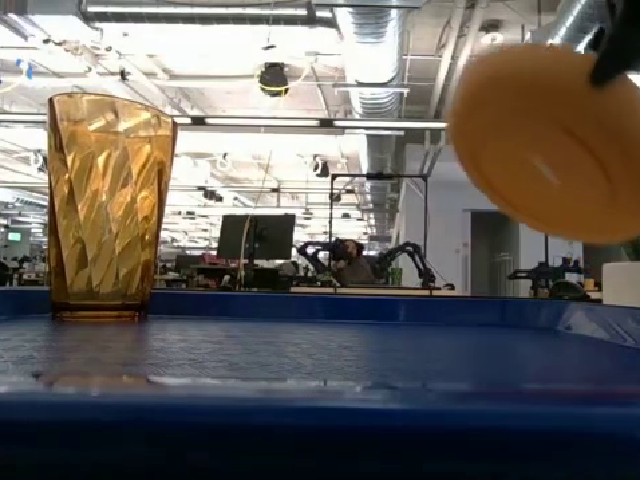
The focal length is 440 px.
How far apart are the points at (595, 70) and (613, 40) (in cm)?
2.2
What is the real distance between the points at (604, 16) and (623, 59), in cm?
6.9
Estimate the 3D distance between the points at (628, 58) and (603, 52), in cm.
1.8
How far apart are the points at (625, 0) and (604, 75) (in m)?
0.053
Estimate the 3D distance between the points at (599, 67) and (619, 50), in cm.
1.7
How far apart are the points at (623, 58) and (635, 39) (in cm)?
1.4
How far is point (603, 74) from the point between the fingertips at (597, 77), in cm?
0.5
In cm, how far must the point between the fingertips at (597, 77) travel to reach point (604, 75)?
0.6
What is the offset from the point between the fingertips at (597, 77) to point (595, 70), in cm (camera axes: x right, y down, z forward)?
-0.4, -0.4, -0.4
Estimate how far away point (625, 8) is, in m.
0.310
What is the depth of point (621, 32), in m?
0.314
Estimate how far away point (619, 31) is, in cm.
31.4
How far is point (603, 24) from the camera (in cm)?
40.6
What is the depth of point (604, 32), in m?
0.413
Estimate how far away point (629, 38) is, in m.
0.313
